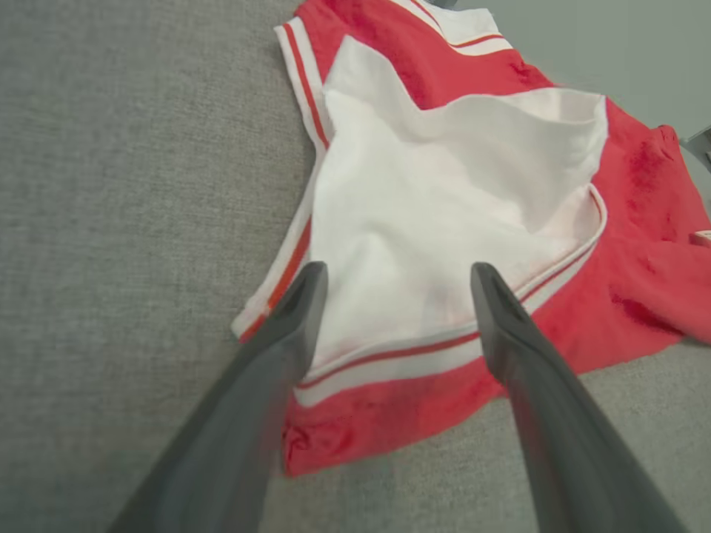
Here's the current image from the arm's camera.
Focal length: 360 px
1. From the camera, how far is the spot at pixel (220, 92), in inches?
About 5.6 inches.
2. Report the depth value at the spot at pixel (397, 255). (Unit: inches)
About 5.4 inches.
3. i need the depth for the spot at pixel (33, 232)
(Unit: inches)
About 4.0 inches.
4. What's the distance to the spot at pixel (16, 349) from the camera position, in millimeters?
About 90 millimeters.
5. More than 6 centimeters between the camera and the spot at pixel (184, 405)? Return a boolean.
True
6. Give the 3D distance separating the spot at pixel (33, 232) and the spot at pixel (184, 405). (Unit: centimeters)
About 6.2 centimeters.
